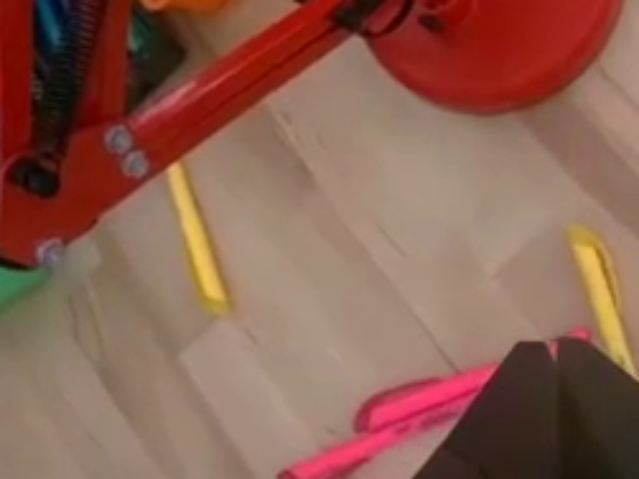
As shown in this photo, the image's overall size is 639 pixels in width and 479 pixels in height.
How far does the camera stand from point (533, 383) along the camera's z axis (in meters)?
0.086

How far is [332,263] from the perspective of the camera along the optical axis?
0.476 m

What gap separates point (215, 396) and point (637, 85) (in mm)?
298

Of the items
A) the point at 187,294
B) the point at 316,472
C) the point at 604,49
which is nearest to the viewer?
the point at 604,49

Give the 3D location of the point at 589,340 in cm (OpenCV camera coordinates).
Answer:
(13.9, 5.2, 40.9)

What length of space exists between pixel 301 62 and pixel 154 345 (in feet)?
0.864

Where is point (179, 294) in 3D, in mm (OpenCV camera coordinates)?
(-81, 33, 518)

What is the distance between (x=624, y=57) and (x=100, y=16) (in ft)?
0.940

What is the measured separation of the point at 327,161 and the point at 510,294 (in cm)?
13.1

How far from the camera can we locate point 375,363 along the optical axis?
461 millimetres

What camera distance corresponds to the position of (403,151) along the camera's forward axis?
0.462m

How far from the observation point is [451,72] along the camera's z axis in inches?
16.83

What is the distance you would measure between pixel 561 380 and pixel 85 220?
0.195m

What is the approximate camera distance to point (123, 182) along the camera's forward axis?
0.845 ft

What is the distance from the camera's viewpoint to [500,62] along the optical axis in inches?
16.41

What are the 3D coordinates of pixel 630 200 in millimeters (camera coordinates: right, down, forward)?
(160, -20, 406)

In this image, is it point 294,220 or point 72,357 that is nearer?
point 294,220

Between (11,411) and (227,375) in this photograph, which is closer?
(227,375)

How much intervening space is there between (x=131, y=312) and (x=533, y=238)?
25.2 cm

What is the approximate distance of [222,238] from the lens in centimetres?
50.8

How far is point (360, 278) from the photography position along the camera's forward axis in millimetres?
468

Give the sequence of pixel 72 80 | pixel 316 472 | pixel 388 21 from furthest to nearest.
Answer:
pixel 316 472
pixel 388 21
pixel 72 80

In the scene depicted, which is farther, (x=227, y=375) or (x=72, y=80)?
(x=227, y=375)
